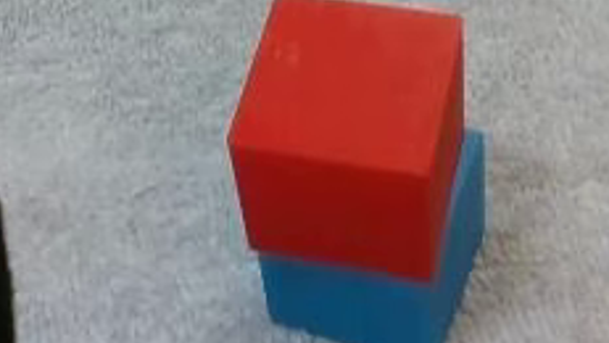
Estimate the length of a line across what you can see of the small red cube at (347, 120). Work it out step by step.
Real size ≈ 5.3 cm
Endpoints: (323, 261), (368, 4)
Apparent size = √((368 − 323)² + (261 − 4)²) = 261 px
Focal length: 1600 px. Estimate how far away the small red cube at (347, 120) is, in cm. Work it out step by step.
Distance from the camera = focal length × real size ÷ apparent size = 1600 × 5.3 ÷ 261 = 32.5 cm
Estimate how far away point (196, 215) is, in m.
0.39
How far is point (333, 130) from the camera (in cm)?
30.7
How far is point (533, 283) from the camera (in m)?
0.37
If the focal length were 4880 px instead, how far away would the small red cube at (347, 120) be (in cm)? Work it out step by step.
Distance from the camera = focal length × real size ÷ apparent size = 4880 × 5.3 ÷ 261 = 99.1 cm
